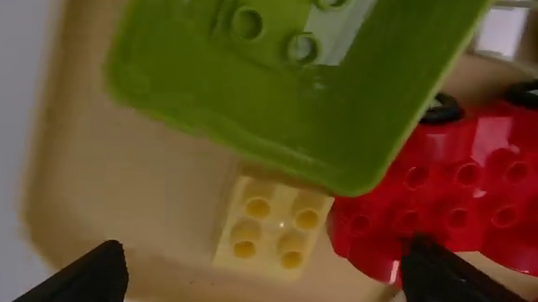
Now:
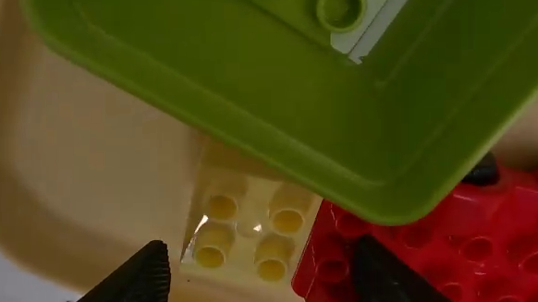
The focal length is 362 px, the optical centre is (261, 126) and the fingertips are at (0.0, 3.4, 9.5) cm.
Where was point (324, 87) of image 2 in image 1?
[301, 109]
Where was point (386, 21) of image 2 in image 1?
[338, 57]
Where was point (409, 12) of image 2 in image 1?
[354, 49]
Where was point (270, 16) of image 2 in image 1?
[256, 63]
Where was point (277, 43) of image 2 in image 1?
[263, 82]
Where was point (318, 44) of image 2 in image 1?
[292, 79]
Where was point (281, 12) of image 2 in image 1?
[263, 59]
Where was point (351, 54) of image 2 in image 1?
[317, 83]
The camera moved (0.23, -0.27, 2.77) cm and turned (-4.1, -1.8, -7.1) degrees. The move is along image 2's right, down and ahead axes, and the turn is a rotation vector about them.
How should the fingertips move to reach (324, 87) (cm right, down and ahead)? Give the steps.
Same point in image 1: (301, 109)
Lens distortion: small
Corrected for the turn = (301, 109) rotated by (4.1, 1.8, 7.1) degrees = (316, 89)
Disparity in x = 316 - 324 = -8 px, too small to triangulate
Depth: about 7.6 cm
Right of the camera = (x - centre x) * depth / focal length = (324 - 261) * 7.6 / 362 = 1.3 cm
Down from the camera = (y - centre y) * depth / focal length = (87 - 126) * 7.6 / 362 = -0.8 cm
From the fingertips = (right, down, depth) - fingertips = (1.3, -0.8, 7.6) - (0.0, 3.4, 9.5) = (1.3, -4.2, -1.9) cm
Between the fingers? no
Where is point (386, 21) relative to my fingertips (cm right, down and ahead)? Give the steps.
Same point in image 1: (338, 57)
Lens distortion: small
Corrected for the turn = (338, 57) rotated by (4.1, 1.8, 7.1) degrees = (361, 40)
Disparity in x = 361 - 386 = -25 px
Pixels from centre = 361 - 261 = 100 px
Depth = (focal length * move right - pixels from centre * move ahead) / disparity = (362 * 0.23 - 100 * 2.77) / (-25) = (83.26 - 277) / (-25) = -193.74 / (-25) = 7.7 cm
Right of the camera = (x - centre x) * depth / focal length = (386 - 261) * 7.7 / 362 = 2.7 cm
Down from the camera = (y - centre y) * depth / focal length = (21 - 126) * 7.7 / 362 = -2.2 cm
From the fingertips = (right, down, depth) - fingertips = (2.7, -2.2, 7.7) - (0.0, 3.4, 9.5) = (2.7, -5.6, -1.8) cm
Between the fingers? no
